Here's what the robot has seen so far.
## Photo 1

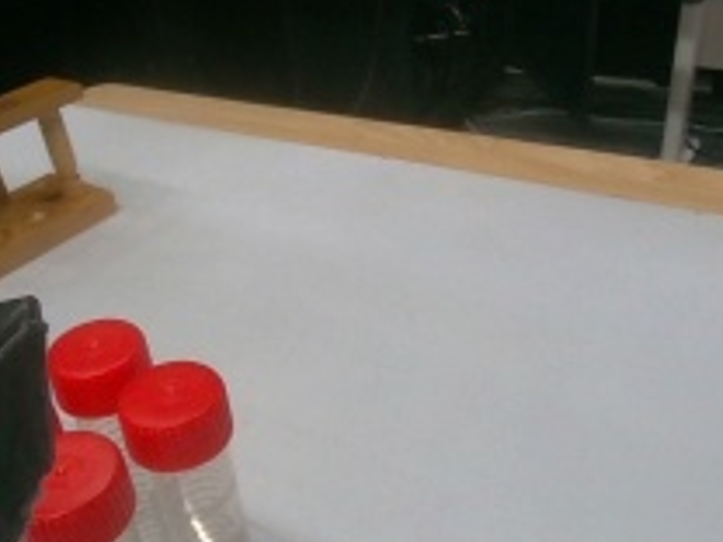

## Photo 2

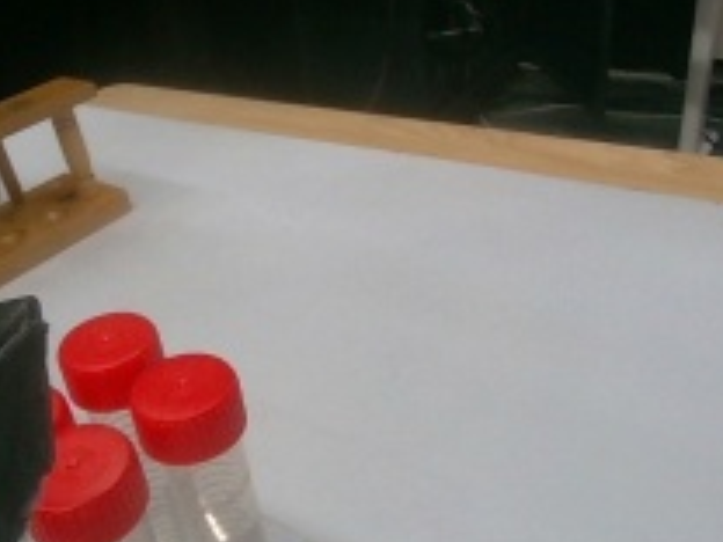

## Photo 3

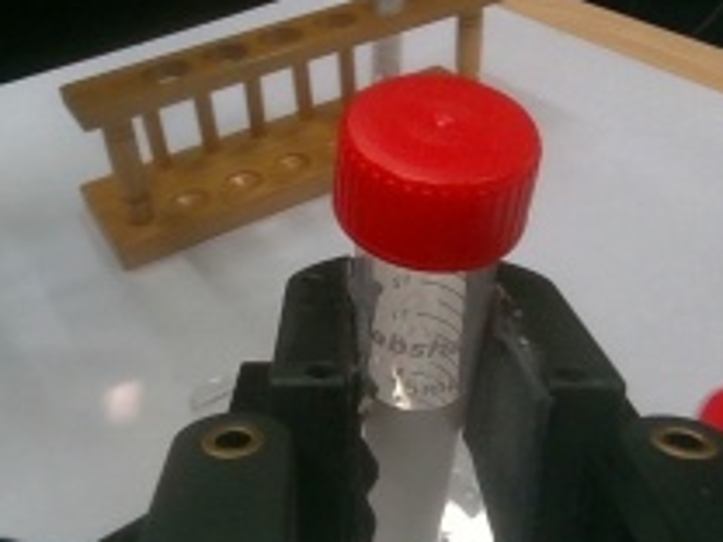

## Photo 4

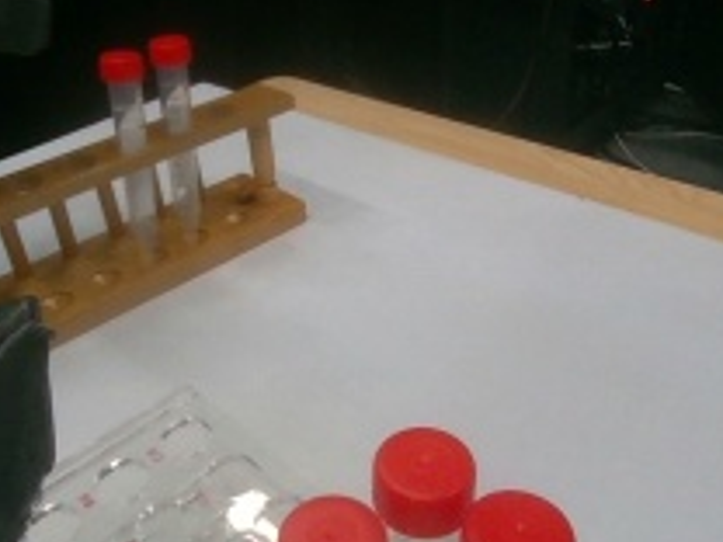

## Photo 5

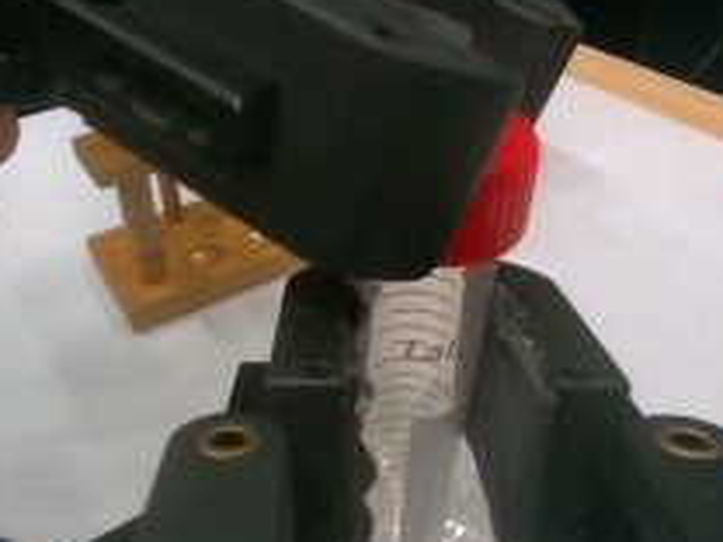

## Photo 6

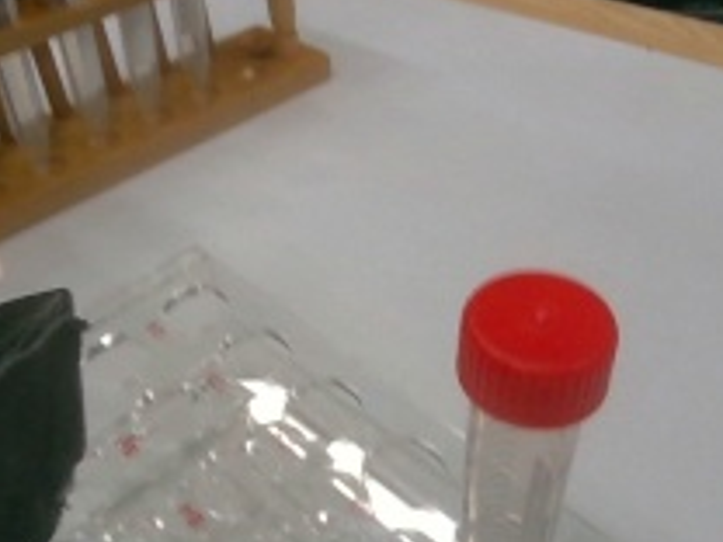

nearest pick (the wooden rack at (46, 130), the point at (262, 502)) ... The point at (262, 502).
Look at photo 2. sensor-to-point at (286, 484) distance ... 28.2 cm.
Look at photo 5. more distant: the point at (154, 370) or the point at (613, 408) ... The point at (154, 370).
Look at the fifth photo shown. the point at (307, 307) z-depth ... 8.4 cm.
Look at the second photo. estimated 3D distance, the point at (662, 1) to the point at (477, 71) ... 52.8 cm.
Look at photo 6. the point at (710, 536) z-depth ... 21.1 cm.
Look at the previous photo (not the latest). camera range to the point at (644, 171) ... 44.8 cm.
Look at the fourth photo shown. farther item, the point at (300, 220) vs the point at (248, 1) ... The point at (248, 1).
